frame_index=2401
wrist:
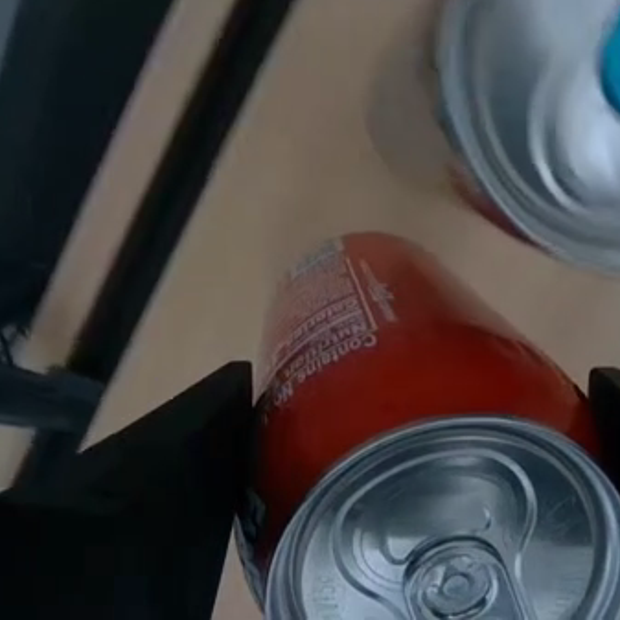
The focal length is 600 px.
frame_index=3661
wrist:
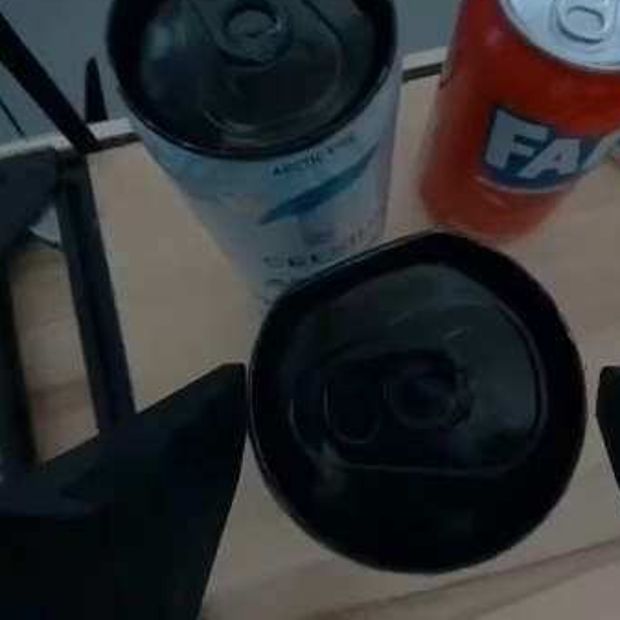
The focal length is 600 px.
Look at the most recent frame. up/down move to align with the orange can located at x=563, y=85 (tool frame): Up 5.4 centimeters.
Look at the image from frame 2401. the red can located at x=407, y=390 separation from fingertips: 3.2 centimeters.
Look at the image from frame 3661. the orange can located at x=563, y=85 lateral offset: Right 3.8 centimeters.
